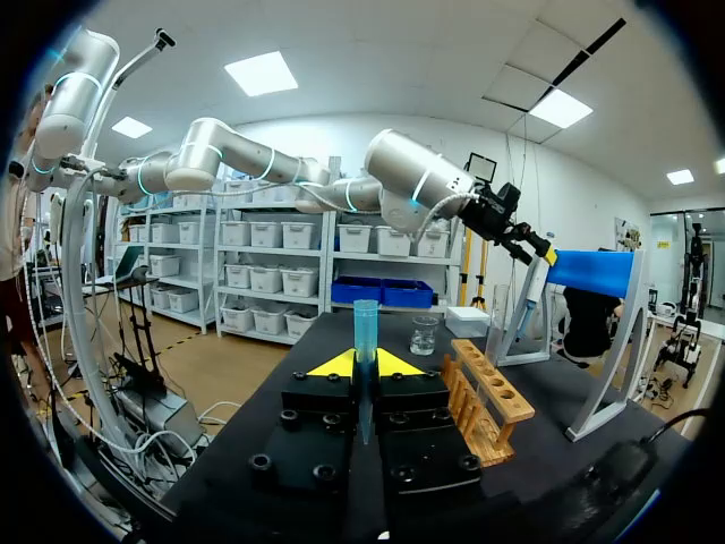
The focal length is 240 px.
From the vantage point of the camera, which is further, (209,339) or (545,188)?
(545,188)

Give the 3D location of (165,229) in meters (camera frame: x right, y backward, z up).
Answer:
(-2.488, -2.152, 0.440)

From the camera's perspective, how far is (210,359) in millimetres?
1603

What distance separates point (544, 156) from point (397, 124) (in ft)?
6.797

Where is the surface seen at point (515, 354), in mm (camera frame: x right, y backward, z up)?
(383, -497, -229)

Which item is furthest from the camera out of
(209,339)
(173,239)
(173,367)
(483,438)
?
(173,239)

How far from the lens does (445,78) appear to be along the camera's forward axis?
5.338 ft

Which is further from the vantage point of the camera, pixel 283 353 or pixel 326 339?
pixel 283 353

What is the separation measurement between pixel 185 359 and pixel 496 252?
329.8 cm

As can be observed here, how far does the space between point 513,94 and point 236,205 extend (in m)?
2.987

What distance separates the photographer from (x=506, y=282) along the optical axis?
2431 millimetres

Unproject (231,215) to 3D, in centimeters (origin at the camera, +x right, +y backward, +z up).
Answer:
(-157.9, -242.9, 57.4)

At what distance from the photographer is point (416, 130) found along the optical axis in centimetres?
241.2

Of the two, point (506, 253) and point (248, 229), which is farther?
point (506, 253)

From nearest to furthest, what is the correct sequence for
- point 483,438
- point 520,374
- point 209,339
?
point 483,438 < point 520,374 < point 209,339

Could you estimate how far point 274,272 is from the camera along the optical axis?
203.4 centimetres

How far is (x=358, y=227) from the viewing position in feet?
6.559

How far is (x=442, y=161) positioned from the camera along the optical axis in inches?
14.27

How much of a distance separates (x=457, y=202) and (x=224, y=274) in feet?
8.986

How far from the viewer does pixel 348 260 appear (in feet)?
8.316

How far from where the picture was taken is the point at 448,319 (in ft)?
2.416

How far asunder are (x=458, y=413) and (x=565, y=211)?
3454mm

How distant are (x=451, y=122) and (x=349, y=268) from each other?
6.954ft
